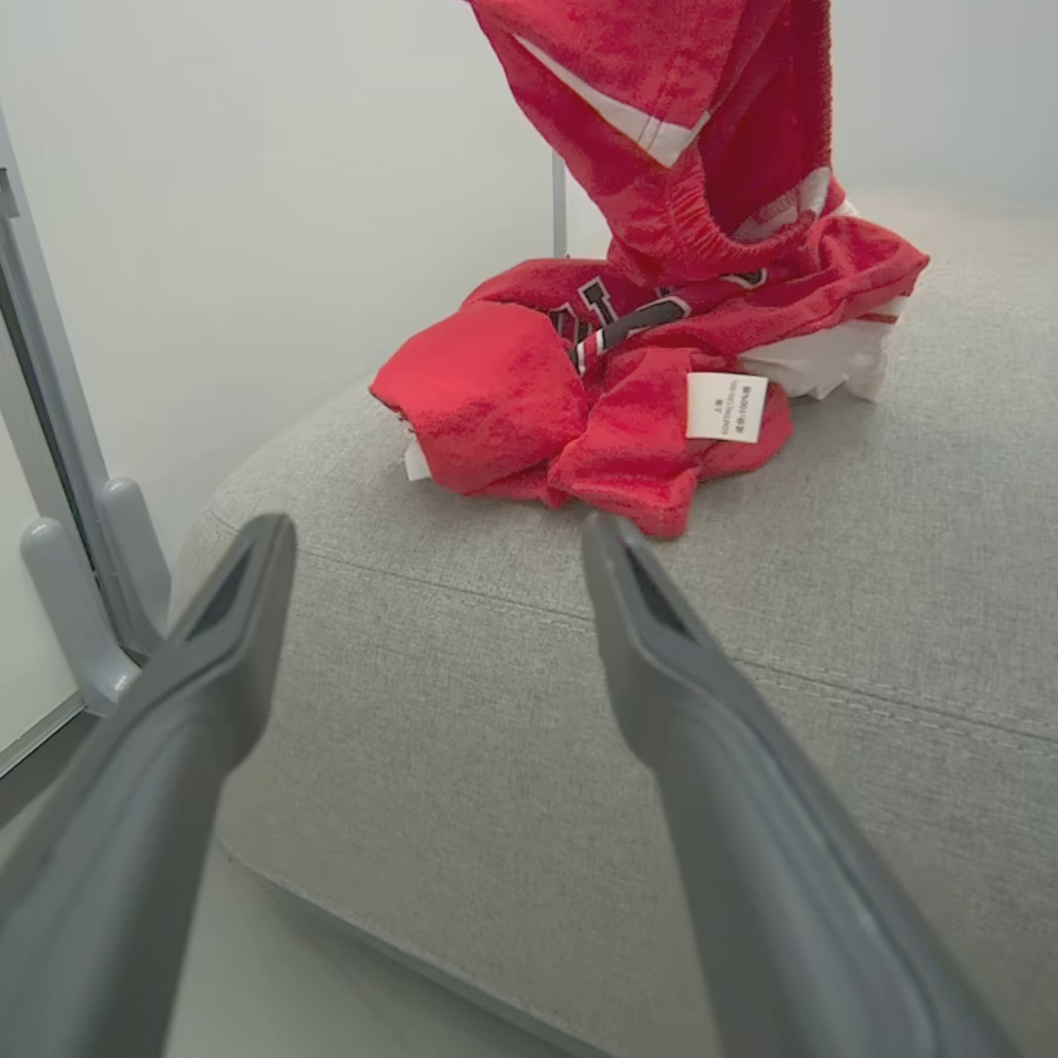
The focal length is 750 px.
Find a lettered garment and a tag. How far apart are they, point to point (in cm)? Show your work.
Lettered garment: pixel (601, 399), depth ≈ 32.2 cm
Tag: pixel (724, 407), depth ≈ 28.0 cm
Offset in the image plane ≈ 3.9 cm
Depth offset = 32.2 - 28.0 = 4.2 cm
Total distance = √(offset in the image plane² + depth offset²) = √(3.9² + 4.2²) = 5.7 cm
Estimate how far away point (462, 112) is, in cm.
107.3
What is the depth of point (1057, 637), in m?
0.235
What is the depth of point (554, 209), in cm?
141.9
